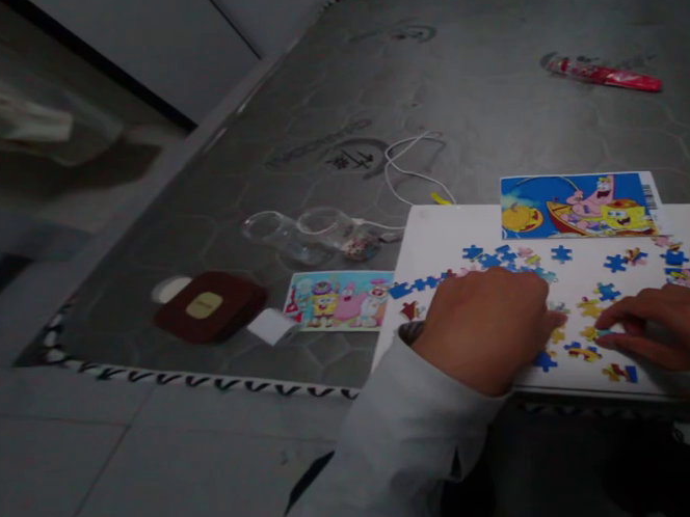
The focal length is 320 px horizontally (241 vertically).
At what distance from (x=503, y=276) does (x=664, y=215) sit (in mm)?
205

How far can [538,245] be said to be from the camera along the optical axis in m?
0.27

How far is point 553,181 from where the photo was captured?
0.29 m

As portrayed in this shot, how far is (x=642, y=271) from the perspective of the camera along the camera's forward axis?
21.9cm

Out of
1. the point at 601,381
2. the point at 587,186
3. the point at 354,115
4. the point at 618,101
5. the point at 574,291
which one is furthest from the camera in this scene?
the point at 354,115

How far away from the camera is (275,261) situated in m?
0.57

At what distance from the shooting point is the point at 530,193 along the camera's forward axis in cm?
29.5

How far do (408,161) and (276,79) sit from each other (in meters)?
0.54

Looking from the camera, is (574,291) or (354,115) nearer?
(574,291)

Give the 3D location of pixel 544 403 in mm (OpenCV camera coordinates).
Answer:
(207, 213, 326)

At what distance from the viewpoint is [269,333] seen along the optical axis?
1.605 ft

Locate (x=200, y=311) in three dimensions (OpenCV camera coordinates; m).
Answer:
(-0.173, 0.088, 0.551)

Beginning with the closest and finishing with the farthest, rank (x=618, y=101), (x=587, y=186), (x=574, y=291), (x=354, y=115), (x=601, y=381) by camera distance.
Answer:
(x=601, y=381) < (x=574, y=291) < (x=587, y=186) < (x=618, y=101) < (x=354, y=115)

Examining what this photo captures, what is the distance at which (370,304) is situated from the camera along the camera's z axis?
1.472ft

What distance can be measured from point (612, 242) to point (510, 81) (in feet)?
1.94

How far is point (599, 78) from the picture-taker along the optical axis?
1.504ft

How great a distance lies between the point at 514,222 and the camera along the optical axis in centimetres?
29.2

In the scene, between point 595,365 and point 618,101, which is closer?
point 595,365

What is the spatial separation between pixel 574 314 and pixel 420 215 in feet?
0.66

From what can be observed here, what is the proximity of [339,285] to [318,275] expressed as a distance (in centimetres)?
4.2

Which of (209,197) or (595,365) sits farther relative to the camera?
(209,197)

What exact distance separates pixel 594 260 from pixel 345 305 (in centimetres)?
32.1

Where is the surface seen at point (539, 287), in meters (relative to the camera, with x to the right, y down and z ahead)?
(0.128, 0.030, 0.197)
